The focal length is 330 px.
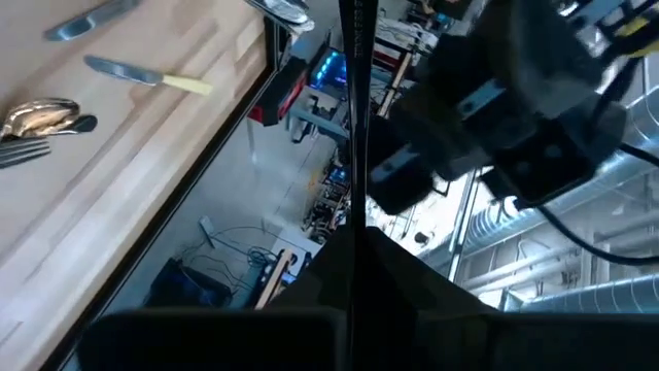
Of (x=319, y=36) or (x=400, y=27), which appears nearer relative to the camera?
(x=319, y=36)

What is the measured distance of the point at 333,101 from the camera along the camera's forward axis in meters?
3.749

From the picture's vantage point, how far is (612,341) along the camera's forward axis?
0.035 meters

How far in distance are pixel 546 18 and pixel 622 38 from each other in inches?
1.77

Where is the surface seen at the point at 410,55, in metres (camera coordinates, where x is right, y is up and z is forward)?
(0.938, 1.463, 3.795)

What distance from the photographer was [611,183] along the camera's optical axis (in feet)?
9.757

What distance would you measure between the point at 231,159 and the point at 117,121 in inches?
90.49

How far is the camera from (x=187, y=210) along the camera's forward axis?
2323mm

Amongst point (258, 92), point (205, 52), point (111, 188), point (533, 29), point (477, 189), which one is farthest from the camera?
point (477, 189)

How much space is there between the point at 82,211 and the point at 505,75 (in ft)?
1.486

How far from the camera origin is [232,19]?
52.5cm

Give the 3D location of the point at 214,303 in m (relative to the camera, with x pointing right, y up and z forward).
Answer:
(-0.819, -0.864, 2.424)

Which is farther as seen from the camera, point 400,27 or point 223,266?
point 400,27

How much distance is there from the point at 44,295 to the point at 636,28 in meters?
0.579

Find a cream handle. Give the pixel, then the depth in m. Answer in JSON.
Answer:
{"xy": [187, 83], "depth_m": 0.475}

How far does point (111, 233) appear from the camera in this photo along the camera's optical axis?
0.464 m

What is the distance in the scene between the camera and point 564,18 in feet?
0.522

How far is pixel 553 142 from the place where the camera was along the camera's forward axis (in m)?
0.210
